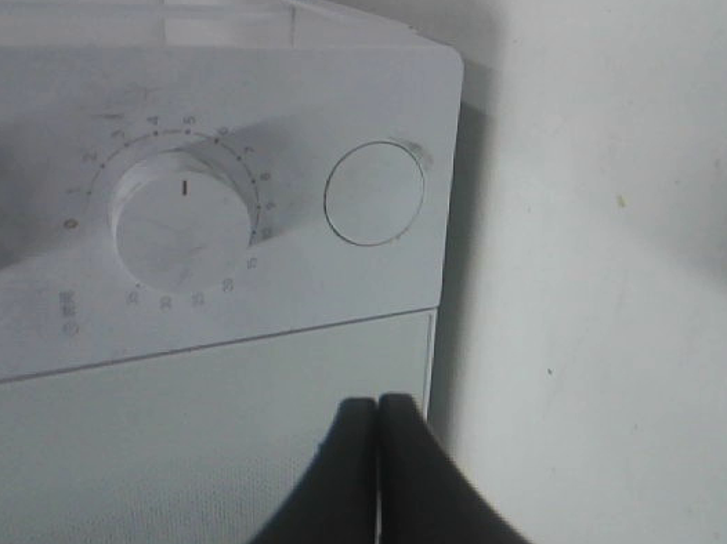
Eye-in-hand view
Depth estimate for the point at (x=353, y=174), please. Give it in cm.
Around 21.7 centimeters.
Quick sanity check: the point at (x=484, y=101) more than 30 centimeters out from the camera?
nope
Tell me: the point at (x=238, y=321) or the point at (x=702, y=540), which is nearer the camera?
Closer: the point at (x=702, y=540)
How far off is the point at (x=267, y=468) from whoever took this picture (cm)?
The point at (x=267, y=468) sits about 25.7 centimeters away.
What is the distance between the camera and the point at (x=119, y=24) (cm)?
About 21.7 centimeters.
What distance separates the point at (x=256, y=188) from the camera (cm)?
The point at (x=256, y=188) sits about 20.7 centimeters away.
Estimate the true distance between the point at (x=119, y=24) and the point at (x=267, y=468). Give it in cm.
It comes to 16.0 centimeters.
